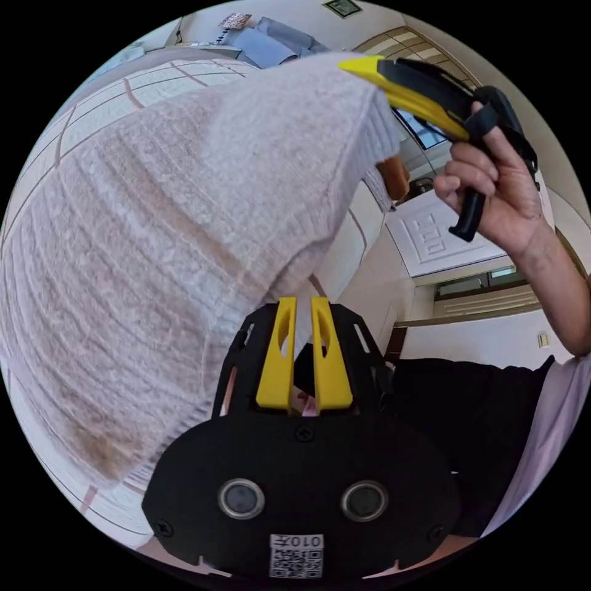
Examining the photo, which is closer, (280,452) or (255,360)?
(280,452)

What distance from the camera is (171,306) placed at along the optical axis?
0.446 ft

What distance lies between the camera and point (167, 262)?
0.14 metres

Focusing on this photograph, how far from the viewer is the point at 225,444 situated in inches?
1.63

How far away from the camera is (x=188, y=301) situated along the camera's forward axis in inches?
5.76

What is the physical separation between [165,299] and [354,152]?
444mm

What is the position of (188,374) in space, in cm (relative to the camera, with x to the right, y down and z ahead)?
(-10.4, 7.0, 13.7)

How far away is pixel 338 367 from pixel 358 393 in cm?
1.5

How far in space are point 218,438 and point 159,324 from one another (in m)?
0.13

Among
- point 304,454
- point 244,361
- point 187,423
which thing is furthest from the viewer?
point 187,423

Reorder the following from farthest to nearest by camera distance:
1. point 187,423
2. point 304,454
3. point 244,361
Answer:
1. point 187,423
2. point 244,361
3. point 304,454

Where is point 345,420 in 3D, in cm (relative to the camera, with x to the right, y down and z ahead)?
(1.6, 4.0, 5.0)

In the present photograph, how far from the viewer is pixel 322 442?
4.3cm

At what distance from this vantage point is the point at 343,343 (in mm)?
86

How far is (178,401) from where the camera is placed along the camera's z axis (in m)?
0.12

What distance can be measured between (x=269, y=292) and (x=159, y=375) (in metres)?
0.15

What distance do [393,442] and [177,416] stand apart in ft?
0.60

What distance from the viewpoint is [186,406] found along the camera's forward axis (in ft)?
0.43

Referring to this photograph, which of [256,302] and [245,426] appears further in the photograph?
[256,302]

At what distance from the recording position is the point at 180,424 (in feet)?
0.40

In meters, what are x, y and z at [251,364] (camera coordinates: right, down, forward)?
(-0.021, 0.029, 0.075)

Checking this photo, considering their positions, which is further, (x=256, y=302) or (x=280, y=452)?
(x=256, y=302)

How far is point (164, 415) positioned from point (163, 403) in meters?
0.01
